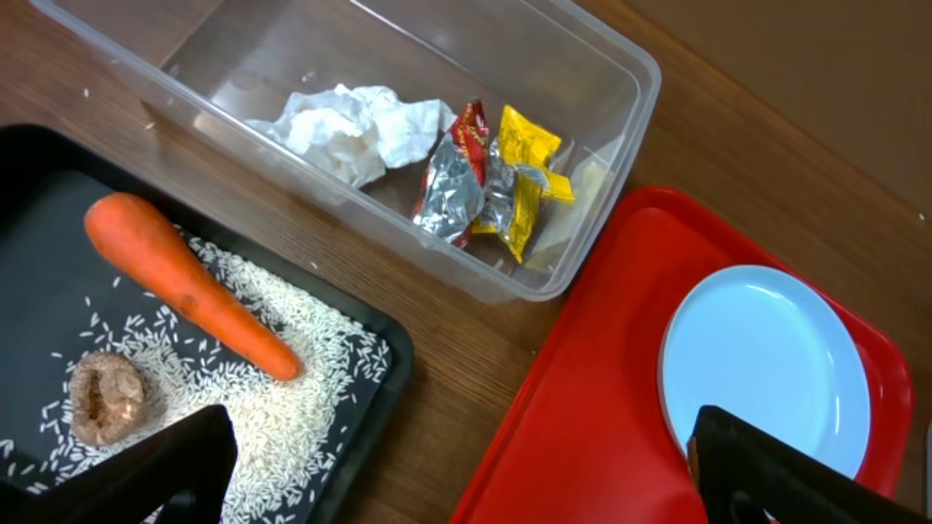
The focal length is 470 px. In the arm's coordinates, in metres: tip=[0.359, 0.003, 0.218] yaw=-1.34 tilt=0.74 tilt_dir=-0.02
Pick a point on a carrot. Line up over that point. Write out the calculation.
Carrot: pixel (137, 240)
Where the gripper would land: (387, 400)
Error right in the picture ≈ -0.146 m
Error up in the picture ≈ 0.085 m
Picture right, in the arm's axes = (cos(yaw), sin(yaw)) = (cos(-1.34), sin(-1.34)) = (0.229, -0.973)
Picture up, in the arm's axes = (-sin(yaw), cos(yaw)) = (0.973, 0.229)
Move = error right × picture right + error up × picture up = -0.146 × (0.229, -0.973) + 0.085 × (0.973, 0.229) = (0.049, 0.162) m
Goal = tip + move = (0.359, 0.003) + (0.049, 0.162) = (0.408, 0.165) m
Length of the move = √(0.049² + 0.162²) = 0.169 m
Lined up already (within 0.02 m)? 0.169 ≥ 0.02, so no
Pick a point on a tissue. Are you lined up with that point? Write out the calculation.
Tissue: pixel (351, 130)
Where the gripper would land: (387, 400)
Error right in the picture ≈ -0.034 m
Error up in the picture ≈ 0.160 m
Picture right, in the arm's axes = (cos(yaw), sin(yaw)) = (cos(-1.34), sin(-1.34)) = (0.229, -0.973)
Picture up, in the arm's axes = (-sin(yaw), cos(yaw)) = (0.973, 0.229)
Move = error right × picture right + error up × picture up = -0.034 × (0.229, -0.973) + 0.160 × (0.973, 0.229) = (0.148, 0.070) m
Goal = tip + move = (0.359, 0.003) + (0.148, 0.070) = (0.507, 0.073) m
Length of the move = √(0.148² + 0.070²) = 0.164 m
Lined up (within 0.02 m)? 0.164 ≥ 0.02, so no
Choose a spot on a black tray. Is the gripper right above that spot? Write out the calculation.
Black tray: pixel (60, 176)
Where the gripper would land: (387, 400)
Error right in the picture ≈ -0.212 m
Error up in the picture ≈ 0.133 m
Picture right, in the arm's axes = (cos(yaw), sin(yaw)) = (cos(-1.34), sin(-1.34)) = (0.229, -0.973)
Picture up, in the arm's axes = (-sin(yaw), cos(yaw)) = (0.973, 0.229)
Move = error right × picture right + error up × picture up = -0.212 × (0.229, -0.973) + 0.133 × (0.973, 0.229) = (0.081, 0.237) m
Goal = tip + move = (0.359, 0.003) + (0.081, 0.237) = (0.440, 0.240) m
Length of the move = √(0.081² + 0.237²) = 0.250 m
Lined up (within 0.02 m)? 0.250 ≥ 0.02, so no
